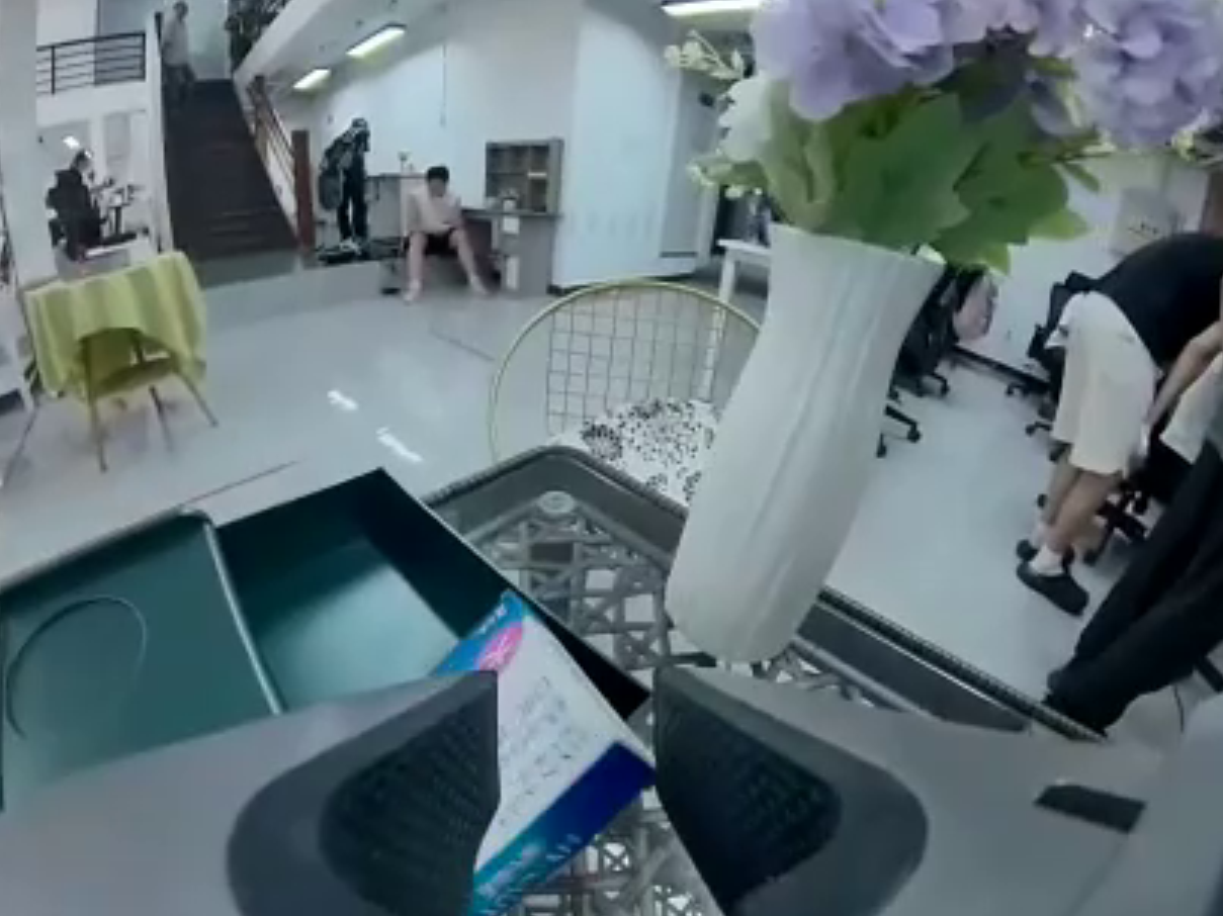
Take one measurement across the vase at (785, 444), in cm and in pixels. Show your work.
Real size ≈ 7.4 cm
Edges: (718, 424), (869, 471)
Size in the image = √((869 − 718)² + (471 − 424)²) = 158 px
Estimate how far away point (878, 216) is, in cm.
13.7
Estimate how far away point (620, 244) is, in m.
4.08
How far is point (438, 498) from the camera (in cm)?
35.9
